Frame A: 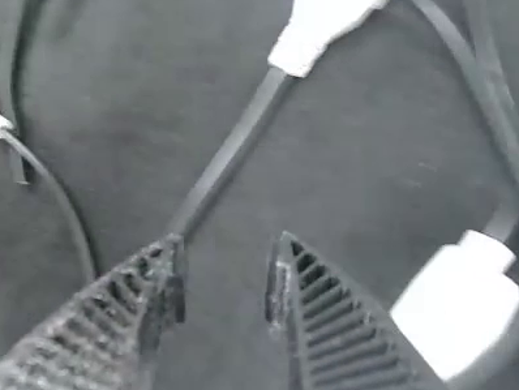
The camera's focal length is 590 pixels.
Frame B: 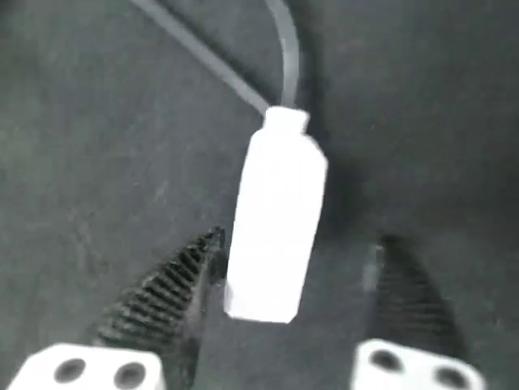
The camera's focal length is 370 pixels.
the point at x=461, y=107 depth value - 107mm.
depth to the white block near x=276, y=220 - 98mm.
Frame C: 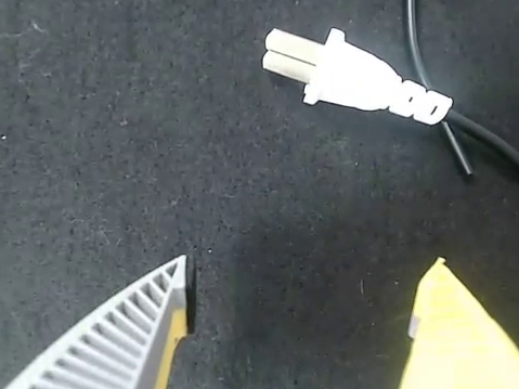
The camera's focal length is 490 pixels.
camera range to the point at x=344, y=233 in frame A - 193mm.
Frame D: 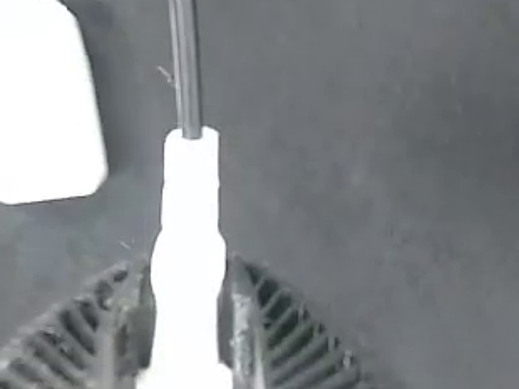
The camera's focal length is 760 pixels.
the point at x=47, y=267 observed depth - 230mm.
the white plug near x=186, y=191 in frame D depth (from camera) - 128mm.
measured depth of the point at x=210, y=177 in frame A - 202mm.
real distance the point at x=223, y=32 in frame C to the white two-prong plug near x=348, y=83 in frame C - 44mm.
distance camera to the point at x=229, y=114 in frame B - 113mm.
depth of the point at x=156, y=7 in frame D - 214mm.
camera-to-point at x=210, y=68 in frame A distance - 207mm.
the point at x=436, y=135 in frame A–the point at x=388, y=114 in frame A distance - 16mm.
